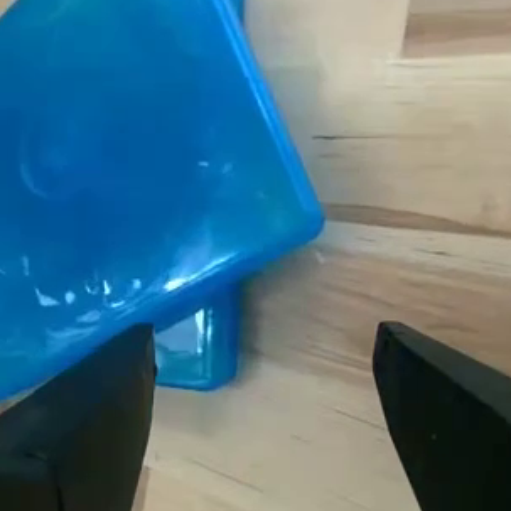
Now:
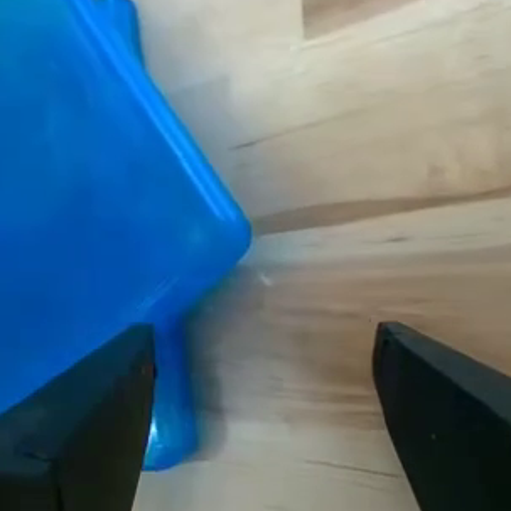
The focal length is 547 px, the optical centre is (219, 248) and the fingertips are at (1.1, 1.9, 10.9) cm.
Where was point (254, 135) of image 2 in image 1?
[338, 131]
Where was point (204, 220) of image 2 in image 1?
[284, 203]
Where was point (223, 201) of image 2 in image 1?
[306, 192]
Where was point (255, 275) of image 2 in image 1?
[312, 252]
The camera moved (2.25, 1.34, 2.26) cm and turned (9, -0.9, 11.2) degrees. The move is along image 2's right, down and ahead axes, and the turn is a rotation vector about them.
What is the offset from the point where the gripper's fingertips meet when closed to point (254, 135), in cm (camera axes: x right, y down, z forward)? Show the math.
Same point in image 1: (338, 131)
Lens distortion: small
Corrected for the turn = (338, 131) rotated by (-9, 0.9, -11.2) degrees = (328, 197)
Shift in x = 328 - 254 = 74 px
Pixels from centre = 328 - 219 = 109 px
Depth = (focal length * move right - pixels from centre * move ahead) / shift = (547 * 2.25 - 109 * 2.26) / 74 = (1230.75 - 246.34) / 74 = 984.41 / 74 = 13.3 cm
Right of the camera = (x - centre x) * depth / focal length = (254 - 219) * 13.3 / 547 = 0.9 cm
Down from the camera = (y - centre y) * depth / focal length = (135 - 248) * 13.3 / 547 = -2.7 cm
From the fingertips = (right, down, depth) - fingertips = (0.9, -2.7, 13.3) - (1.1, 1.9, 10.9) = (-0.2, -4.6, 2.4) cm
Between the fingers? no
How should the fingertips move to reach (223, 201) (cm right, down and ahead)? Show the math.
Same point in image 1: (306, 192)
Lens distortion: small
Corrected for the turn = (306, 192) rotated by (-9, 0.9, -11.2) degrees = (310, 261)
Shift in x = 310 - 223 = 87 px
Pixels from centre = 310 - 219 = 91 px
Depth = (focal length * move right - pixels from centre * move ahead) / shift = (547 * 2.25 - 91 * 2.26) / 87 = (1230.75 - 205.66) / 87 = 1025.09 / 87 = 11.8 cm
Right of the camera = (x - centre x) * depth / focal length = (223 - 219) * 11.8 / 547 = 0.1 cm
Down from the camera = (y - centre y) * depth / focal length = (201 - 248) * 11.8 / 547 = -1.0 cm
From the fingertips = (right, down, depth) - fingertips = (0.1, -1.0, 11.8) - (1.1, 1.9, 10.9) = (-1.0, -2.9, 0.9) cm
Between the fingers? no
